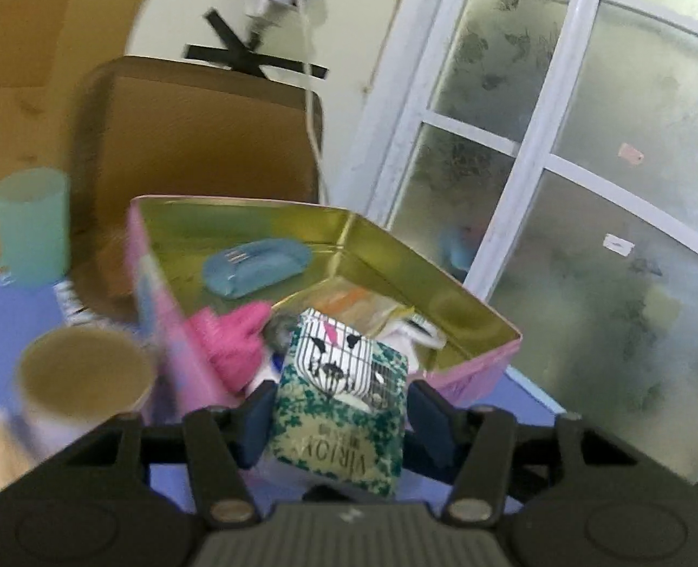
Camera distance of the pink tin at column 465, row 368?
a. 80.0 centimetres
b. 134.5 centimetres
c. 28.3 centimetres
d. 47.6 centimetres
c

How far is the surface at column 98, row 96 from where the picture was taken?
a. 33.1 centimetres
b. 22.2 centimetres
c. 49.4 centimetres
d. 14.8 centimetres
a

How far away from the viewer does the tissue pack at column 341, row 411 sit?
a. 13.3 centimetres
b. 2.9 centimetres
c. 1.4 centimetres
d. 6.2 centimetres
a

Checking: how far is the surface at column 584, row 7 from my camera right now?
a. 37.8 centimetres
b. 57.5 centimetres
a

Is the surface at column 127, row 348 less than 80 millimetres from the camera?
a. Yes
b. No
b

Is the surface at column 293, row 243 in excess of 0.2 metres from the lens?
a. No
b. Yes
b

